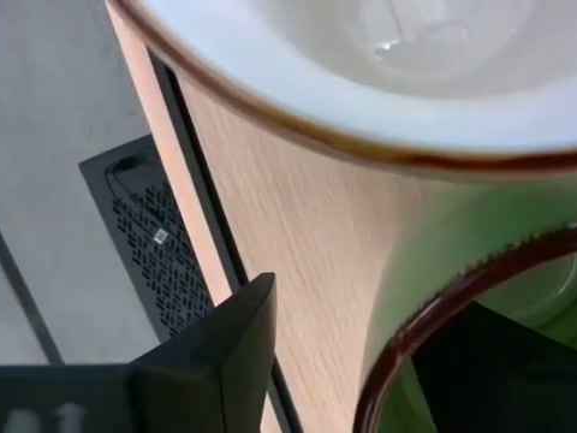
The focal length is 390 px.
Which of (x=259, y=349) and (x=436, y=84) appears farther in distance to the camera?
(x=436, y=84)

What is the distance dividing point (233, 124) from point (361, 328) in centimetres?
11.7

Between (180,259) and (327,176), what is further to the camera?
(180,259)

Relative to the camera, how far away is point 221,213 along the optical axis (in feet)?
0.652

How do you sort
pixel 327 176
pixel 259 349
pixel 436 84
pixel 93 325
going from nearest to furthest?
pixel 259 349
pixel 436 84
pixel 327 176
pixel 93 325

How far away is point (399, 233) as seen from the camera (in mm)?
175

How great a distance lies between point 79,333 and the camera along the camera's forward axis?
150.2 cm

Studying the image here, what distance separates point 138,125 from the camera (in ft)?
3.899

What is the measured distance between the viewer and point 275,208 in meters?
0.189

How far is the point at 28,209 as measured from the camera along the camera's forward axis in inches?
55.34

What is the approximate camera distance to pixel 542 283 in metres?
0.152

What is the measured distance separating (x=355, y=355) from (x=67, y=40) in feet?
4.429

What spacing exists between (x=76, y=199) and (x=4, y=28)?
1.852ft

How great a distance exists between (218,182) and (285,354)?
3.88 inches

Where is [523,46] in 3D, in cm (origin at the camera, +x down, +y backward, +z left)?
(-6.3, -14.0, -8.7)

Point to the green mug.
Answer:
(476, 300)

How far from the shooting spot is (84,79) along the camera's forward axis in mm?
1203

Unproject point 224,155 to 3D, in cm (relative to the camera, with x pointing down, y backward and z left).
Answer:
(-2.9, -18.8, 3.1)
